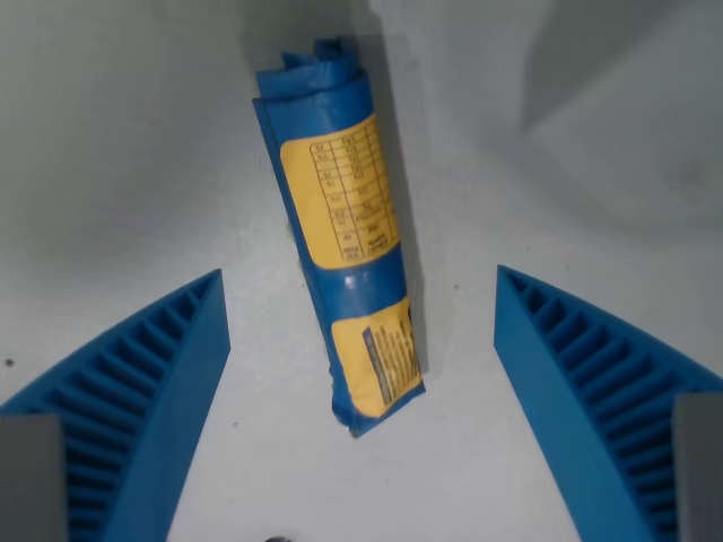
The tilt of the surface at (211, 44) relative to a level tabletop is 0 deg.
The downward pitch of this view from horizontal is 63 deg.
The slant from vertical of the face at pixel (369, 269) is 78 deg.
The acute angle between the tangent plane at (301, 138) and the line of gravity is 73 deg.
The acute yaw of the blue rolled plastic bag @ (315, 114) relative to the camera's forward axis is 7 deg.
